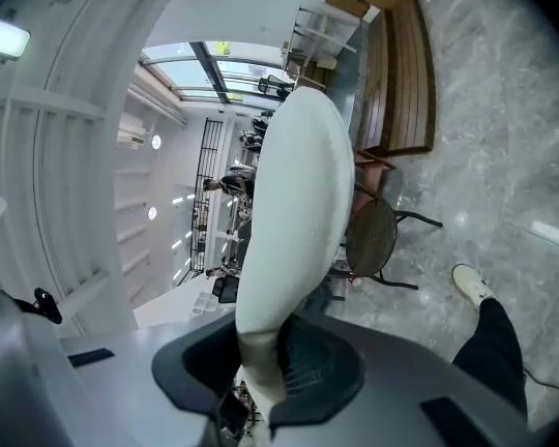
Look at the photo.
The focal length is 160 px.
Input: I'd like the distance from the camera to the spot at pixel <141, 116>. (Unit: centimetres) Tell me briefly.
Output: 406 cm or so.
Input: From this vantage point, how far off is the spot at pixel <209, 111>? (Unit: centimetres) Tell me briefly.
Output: That's 558 cm.
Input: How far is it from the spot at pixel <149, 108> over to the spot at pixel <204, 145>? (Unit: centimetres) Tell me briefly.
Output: That's roughly 298 cm.
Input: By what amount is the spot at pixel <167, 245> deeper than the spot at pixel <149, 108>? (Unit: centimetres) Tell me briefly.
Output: Approximately 240 cm.
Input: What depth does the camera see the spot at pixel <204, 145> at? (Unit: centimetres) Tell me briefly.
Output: Looks like 671 cm.
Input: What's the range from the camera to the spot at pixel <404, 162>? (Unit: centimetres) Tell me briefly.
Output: Approximately 101 cm.
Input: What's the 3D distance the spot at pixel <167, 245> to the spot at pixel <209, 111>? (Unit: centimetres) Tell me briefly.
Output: That's roughly 664 cm.
